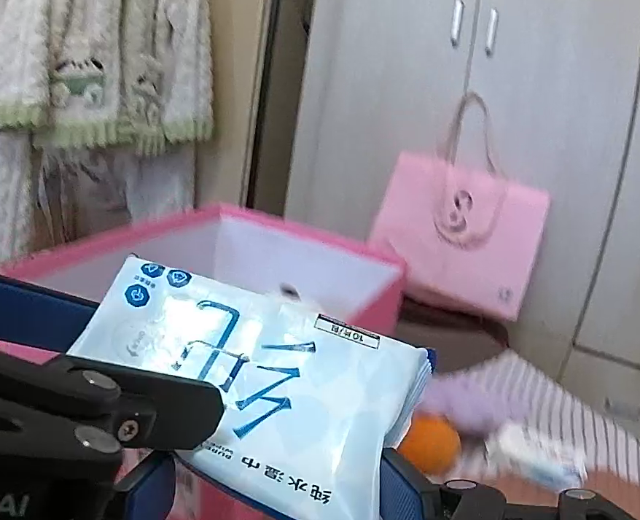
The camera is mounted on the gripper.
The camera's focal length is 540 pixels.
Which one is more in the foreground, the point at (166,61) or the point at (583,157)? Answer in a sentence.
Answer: Of the point at (166,61) and the point at (583,157), the camera is closer to the point at (583,157).
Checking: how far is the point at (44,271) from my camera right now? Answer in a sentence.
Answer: From the look of it, the point at (44,271) is 345 mm from the camera.
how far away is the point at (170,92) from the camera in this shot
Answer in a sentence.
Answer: The point at (170,92) has a depth from the camera of 1230 mm.
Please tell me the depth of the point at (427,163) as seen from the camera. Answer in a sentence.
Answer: In camera coordinates, the point at (427,163) has a depth of 1071 mm.
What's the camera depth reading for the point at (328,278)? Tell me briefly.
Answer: The depth of the point at (328,278) is 517 mm.
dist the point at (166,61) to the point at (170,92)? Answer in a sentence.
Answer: The point at (166,61) and the point at (170,92) sit about 78 mm from each other.
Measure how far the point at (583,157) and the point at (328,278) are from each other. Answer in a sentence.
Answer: The distance separating the point at (583,157) and the point at (328,278) is roughly 757 mm.
